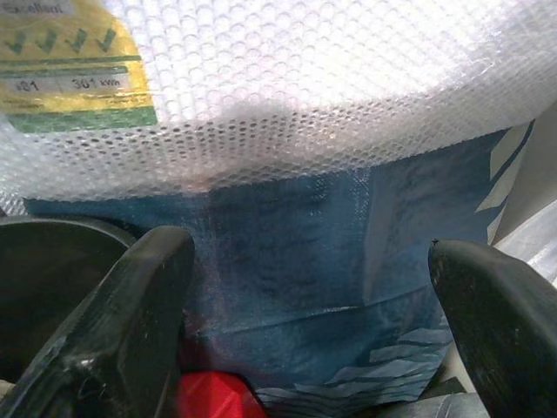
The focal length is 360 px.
Input: Could you figure out which of the bubble wrap @ (287, 96) and the spot at (355, 268) is farther away? Return JSON.
Output: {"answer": "spot at (355, 268)"}
Input: what is distance of the spot at (409, 242) to the camera
Use cm. Return JSON.
Output: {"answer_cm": 38.2}
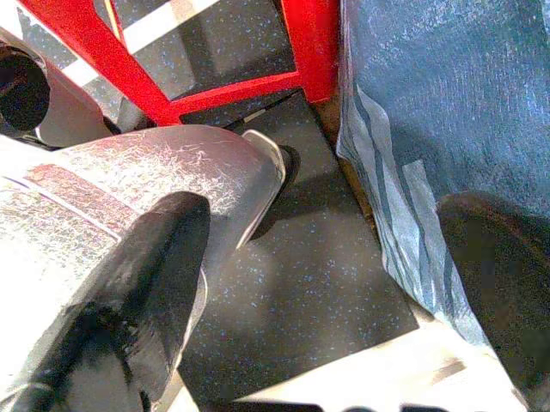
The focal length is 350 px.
Input: Could you figure out which of the blue cloth @ (438, 128) and the dark speckled floor mat @ (309, 266) is farther away? Return JSON.
Output: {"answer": "dark speckled floor mat"}
Input: what is distance of the spot at (70, 186) to the camera
Use cm. Return JSON.
Output: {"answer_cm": 10.3}
